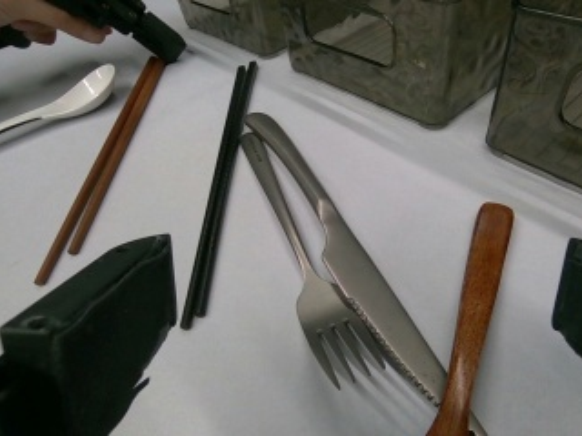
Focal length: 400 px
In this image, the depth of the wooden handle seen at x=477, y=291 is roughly 15.5 cm.
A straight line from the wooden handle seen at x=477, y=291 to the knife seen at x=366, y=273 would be 4.7 cm long.
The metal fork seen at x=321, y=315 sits 16.7 cm from the camera.
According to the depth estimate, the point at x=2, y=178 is 29.7 cm from the camera.
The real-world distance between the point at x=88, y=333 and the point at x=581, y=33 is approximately 19.3 cm.
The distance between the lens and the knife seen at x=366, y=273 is 17.5 cm.
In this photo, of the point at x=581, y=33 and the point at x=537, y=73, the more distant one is the point at x=537, y=73.
